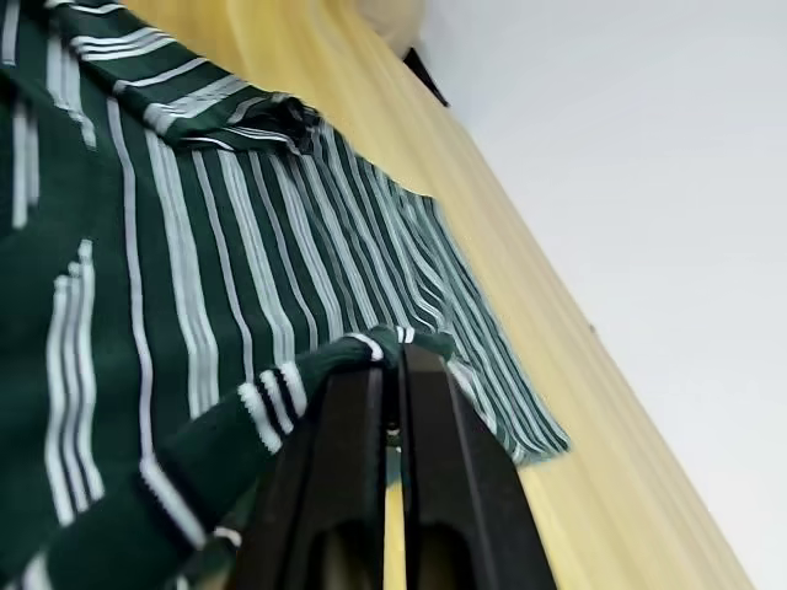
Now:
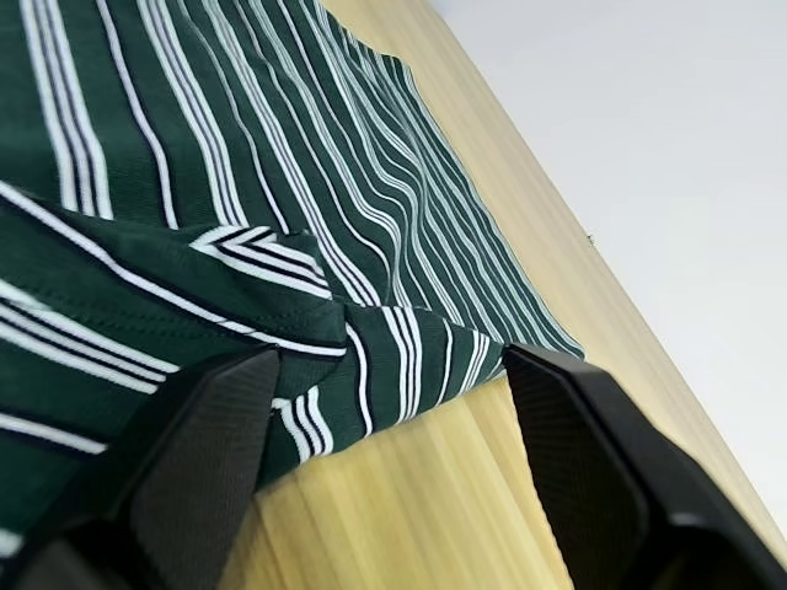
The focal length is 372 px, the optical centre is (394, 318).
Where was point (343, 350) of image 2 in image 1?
moved
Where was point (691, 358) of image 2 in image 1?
[688, 449]
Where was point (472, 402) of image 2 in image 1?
hidden
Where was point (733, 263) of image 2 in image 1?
[723, 363]
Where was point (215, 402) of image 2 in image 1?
on the gripper
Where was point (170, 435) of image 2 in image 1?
on the gripper
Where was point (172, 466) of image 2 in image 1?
on the gripper
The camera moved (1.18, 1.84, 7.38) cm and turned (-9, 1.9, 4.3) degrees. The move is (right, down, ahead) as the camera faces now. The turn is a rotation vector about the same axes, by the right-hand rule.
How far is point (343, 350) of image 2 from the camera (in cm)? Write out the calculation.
In image 1: it moved, so can't triangulate
Depth ≈ 12.3 cm
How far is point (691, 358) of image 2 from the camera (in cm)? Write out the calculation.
In image 1: (688, 449)
Lens distortion: small
Corrected for the turn = (688, 449) rotated by (9, -1.9, -4.3) degrees = (665, 364)
Parallax in x = 665 − 691 = -26 px
Pixels from centre = 665 − 394 = 271 px
Depth = (focal length × move right − pixels from centre × move ahead) ÷ parallax = (372 × 1.18 − 271 × 7.38) ÷ (-26) = (438.96 − 1999.98) ÷ (-26) = -1561.02 ÷ (-26) = 60.0 cm
